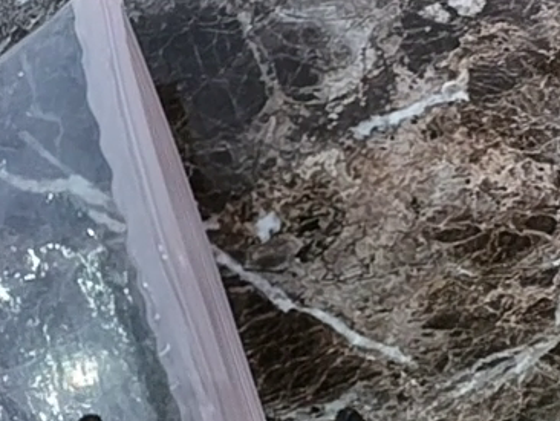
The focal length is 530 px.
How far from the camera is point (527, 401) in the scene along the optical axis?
0.148 meters

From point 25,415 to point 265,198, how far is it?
110 millimetres

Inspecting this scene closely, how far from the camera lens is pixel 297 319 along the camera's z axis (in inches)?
6.20

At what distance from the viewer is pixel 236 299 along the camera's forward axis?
160 millimetres

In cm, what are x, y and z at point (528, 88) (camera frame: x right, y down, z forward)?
(8.8, -4.0, 16.7)

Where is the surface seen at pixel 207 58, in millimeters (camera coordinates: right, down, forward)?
(-25, -52, 175)

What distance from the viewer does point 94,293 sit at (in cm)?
16.1

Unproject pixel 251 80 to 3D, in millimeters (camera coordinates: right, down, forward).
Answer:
(-9, -44, 173)

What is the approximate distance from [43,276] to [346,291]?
99 mm

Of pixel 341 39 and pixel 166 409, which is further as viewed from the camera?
pixel 341 39

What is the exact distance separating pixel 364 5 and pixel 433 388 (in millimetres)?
129

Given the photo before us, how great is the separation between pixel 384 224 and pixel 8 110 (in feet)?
0.450

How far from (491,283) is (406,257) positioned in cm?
2.9

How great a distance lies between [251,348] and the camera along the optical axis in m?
0.156

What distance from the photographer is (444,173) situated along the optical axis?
163mm

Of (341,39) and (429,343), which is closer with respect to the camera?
(429,343)

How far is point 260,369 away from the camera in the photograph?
155mm

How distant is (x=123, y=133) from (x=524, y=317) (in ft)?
0.433

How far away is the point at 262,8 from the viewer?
0.178m

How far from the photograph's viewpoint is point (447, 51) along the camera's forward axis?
171 mm
